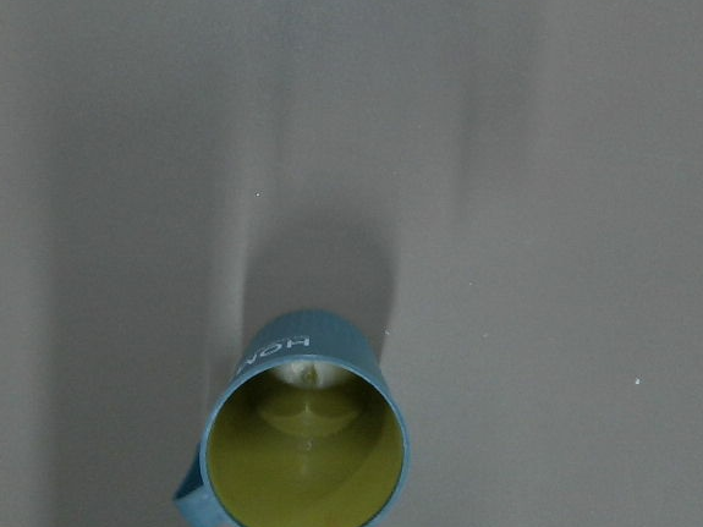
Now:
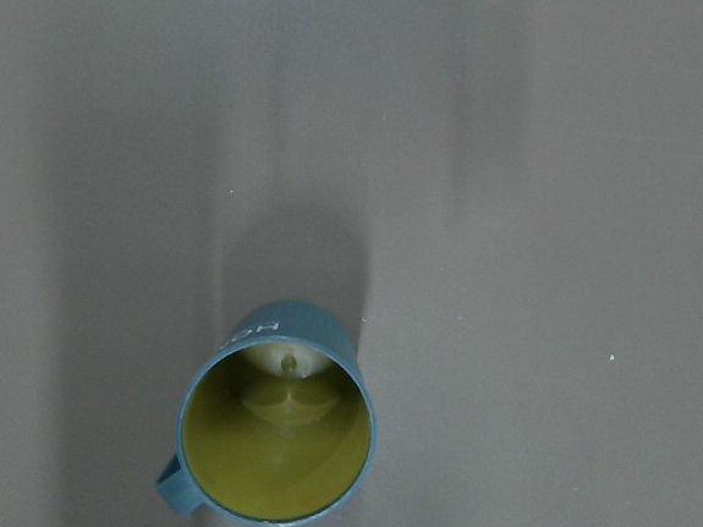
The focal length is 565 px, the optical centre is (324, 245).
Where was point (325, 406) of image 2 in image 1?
[344, 419]
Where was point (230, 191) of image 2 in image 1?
[246, 195]
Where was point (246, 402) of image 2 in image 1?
[263, 413]
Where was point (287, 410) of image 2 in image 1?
[306, 422]
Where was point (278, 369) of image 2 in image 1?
[296, 380]
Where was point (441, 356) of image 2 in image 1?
[465, 366]
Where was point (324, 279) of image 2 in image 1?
[344, 287]
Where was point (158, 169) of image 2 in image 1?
[170, 172]
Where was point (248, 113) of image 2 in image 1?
[265, 113]
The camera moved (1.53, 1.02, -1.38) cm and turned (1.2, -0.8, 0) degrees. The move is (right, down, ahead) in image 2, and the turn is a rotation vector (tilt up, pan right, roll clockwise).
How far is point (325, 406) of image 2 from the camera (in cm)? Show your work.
Match in image 1: (344, 419)
Lens distortion: small
With the camera's turn undone = (344, 419) rotated by (-1.2, 0.8, 0) degrees = (352, 432)
Disparity in x = 352 - 325 = 27 px
Pixels from centre = 352 - 324 = 28 px
Depth = (focal length * move right - pixels from centre * move ahead) / disparity = (565 * 1.53 - 28 * (-1.38)) / 27 = (864.45 - (-38.64)) / 27 = 903.09 / 27 = 33.4 cm
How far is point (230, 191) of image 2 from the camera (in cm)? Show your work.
Match in image 1: (246, 195)
Lens distortion: small
With the camera's turn undone = (246, 195) rotated by (-1.2, 0.8, 0) degrees = (254, 207)
Disparity in x = 254 - 230 = 24 px
Pixels from centre = 254 - 324 = -70 px
Depth = (focal length * move right - pixels from centre * move ahead) / disparity = (565 * 1.53 - (-70) * (-1.38)) / 24 = (864.45 - 96.6) / 24 = 767.85 / 24 = 32.0 cm
